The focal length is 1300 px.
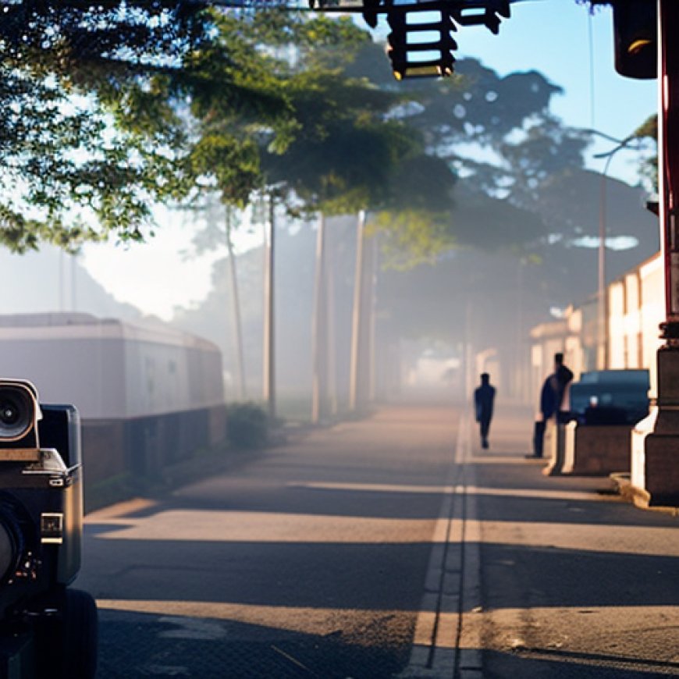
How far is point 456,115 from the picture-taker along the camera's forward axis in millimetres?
51281

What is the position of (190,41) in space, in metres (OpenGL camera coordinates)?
(-1.99, 3.98, -17.42)

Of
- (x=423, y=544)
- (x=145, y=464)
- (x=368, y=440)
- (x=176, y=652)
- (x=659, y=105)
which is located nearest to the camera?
(x=176, y=652)

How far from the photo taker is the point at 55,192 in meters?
16.5

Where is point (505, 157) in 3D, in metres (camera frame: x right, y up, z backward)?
(9.54, 10.48, -74.94)

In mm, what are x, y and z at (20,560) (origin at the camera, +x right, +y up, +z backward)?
(-1334, -926, -5449)

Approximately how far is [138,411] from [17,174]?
25.5 feet

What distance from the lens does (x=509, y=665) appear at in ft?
24.8

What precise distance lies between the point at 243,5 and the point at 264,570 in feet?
32.2

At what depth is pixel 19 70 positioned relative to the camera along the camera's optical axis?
51.1ft

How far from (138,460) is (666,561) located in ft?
43.7

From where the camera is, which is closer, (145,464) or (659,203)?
(659,203)

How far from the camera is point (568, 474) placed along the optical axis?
21266 millimetres

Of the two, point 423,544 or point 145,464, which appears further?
point 145,464

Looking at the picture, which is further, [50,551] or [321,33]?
[321,33]

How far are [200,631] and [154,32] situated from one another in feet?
33.6

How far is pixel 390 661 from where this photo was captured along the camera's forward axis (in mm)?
7777

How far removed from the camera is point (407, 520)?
15508 mm

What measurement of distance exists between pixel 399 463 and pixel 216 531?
37.9ft

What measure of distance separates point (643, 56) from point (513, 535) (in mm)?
7104

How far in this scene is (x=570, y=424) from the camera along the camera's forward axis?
20.5 m

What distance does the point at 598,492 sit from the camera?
17.8m

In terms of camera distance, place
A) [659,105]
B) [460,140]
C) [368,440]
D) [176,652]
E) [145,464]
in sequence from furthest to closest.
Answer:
1. [460,140]
2. [368,440]
3. [145,464]
4. [659,105]
5. [176,652]
